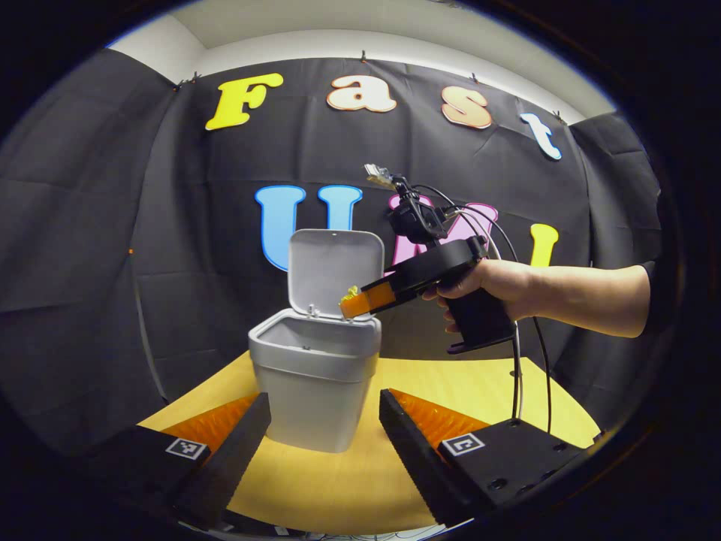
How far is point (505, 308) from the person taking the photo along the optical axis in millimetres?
207

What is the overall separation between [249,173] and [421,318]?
0.784m

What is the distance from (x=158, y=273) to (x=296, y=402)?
2.281ft

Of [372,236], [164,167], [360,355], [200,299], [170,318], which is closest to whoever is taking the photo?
[360,355]

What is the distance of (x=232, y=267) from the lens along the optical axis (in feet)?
2.424

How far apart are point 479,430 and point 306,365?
27.0cm

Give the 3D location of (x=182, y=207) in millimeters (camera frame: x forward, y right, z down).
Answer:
(649, -615, -267)

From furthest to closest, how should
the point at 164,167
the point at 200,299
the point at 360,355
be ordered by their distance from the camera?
1. the point at 200,299
2. the point at 164,167
3. the point at 360,355

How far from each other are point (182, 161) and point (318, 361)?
2.859 feet

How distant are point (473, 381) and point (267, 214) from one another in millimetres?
911

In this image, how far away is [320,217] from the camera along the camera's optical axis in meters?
0.694

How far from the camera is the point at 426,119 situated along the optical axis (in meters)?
0.611

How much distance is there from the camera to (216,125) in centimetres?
59.2

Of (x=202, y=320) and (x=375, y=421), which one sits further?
(x=202, y=320)

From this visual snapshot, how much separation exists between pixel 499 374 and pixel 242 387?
0.849 m

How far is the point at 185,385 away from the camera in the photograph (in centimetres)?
71.5

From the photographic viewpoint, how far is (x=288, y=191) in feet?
2.196

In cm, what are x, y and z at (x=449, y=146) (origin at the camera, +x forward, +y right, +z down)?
(63.4, 30.0, -44.2)

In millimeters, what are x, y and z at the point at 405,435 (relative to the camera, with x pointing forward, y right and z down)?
(89, 26, 89)

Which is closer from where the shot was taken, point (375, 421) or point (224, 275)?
point (375, 421)

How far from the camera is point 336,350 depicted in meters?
0.500

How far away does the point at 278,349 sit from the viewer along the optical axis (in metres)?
0.302

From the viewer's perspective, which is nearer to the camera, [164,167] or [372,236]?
[372,236]
